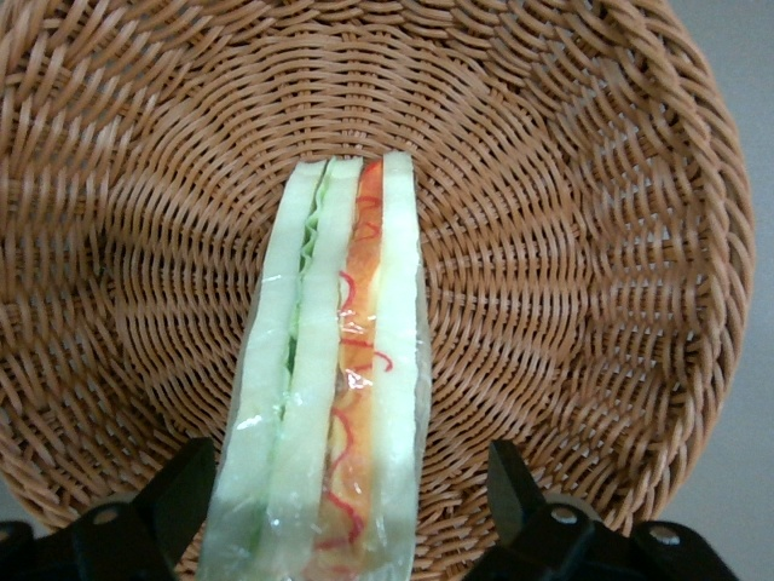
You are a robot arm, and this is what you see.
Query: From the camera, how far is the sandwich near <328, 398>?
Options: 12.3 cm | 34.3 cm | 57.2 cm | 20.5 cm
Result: 12.3 cm
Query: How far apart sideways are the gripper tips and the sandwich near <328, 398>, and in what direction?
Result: left: 0.4 cm
